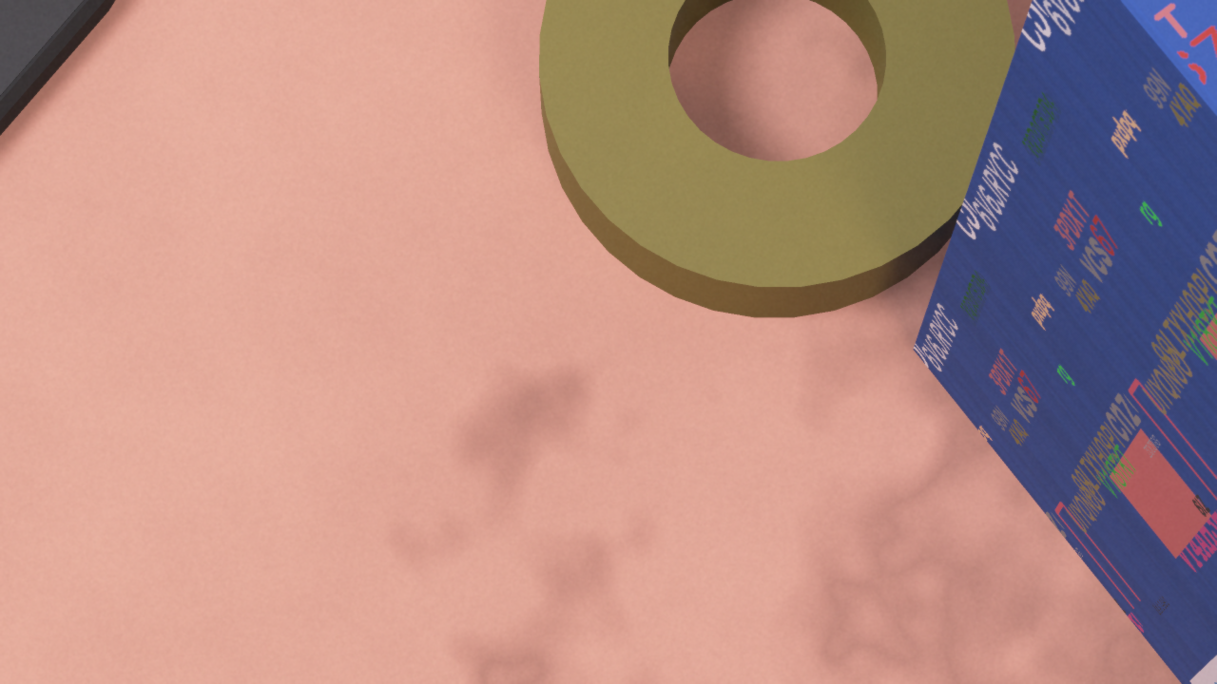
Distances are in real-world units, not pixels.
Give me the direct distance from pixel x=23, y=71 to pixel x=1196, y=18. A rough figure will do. Around 240 mm, point to point.
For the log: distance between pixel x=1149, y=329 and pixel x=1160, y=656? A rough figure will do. roughly 119 mm
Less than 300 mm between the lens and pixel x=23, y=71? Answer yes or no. No.
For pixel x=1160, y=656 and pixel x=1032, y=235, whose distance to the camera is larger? pixel x=1160, y=656
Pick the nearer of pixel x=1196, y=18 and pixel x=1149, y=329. The nearer one is pixel x=1196, y=18.
